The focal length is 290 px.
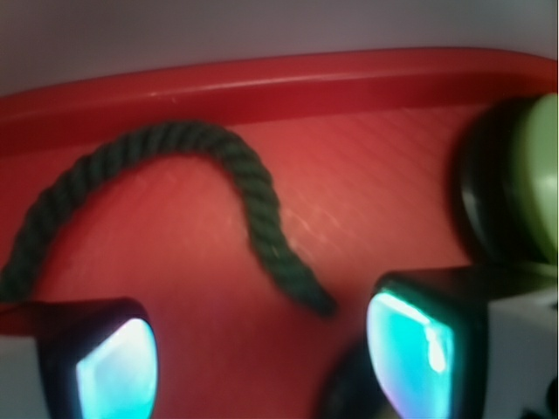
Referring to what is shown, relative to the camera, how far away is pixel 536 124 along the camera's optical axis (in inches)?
3.48

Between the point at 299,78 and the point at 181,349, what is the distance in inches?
4.24

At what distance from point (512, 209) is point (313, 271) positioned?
0.074 metres

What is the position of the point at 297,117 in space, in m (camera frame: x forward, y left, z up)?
(0.116, -0.013, 0.039)

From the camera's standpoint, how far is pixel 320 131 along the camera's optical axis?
0.116 meters

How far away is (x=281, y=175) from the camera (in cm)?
11.2

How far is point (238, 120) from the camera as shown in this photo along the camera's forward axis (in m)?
0.114

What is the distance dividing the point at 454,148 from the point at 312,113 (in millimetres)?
62

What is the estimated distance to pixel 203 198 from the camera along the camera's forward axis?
0.368ft

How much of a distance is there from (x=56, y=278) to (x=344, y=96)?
132 mm

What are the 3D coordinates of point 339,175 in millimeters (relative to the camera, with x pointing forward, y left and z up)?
(113, -29, 15)

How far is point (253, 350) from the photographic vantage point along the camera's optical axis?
105 millimetres

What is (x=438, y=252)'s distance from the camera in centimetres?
11.1

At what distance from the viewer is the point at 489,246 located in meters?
0.102

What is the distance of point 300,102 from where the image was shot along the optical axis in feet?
0.360

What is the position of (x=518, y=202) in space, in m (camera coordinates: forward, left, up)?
(0.092, -0.087, 0.004)

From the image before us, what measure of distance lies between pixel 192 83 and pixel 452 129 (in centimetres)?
10.7

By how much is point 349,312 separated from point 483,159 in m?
0.076
